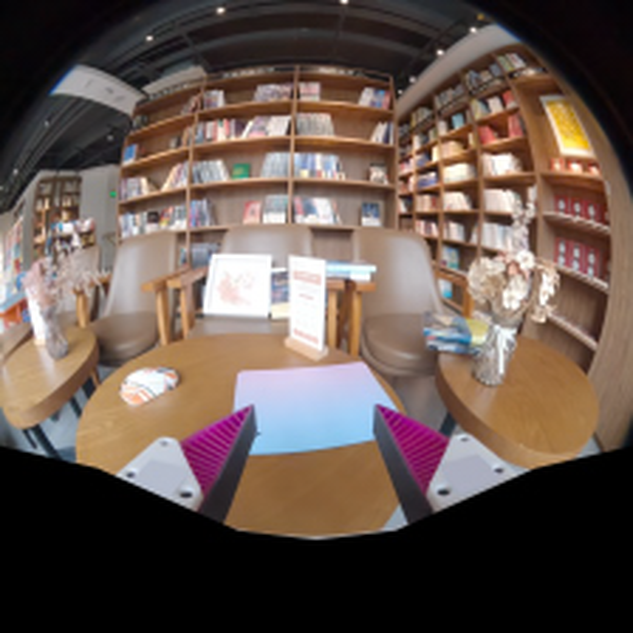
Does the tall white card sit beyond the 90 centimeters mark from the camera?
=> No.
Where in the image do you see a round wooden table, and how far from the camera (in centimetres)?
=> [170, 425], 30 centimeters
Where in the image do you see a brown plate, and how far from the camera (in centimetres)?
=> Not in the image.
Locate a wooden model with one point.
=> No wooden model in this image.
Is there a pale blue mouse mat in this image?
=> Yes.
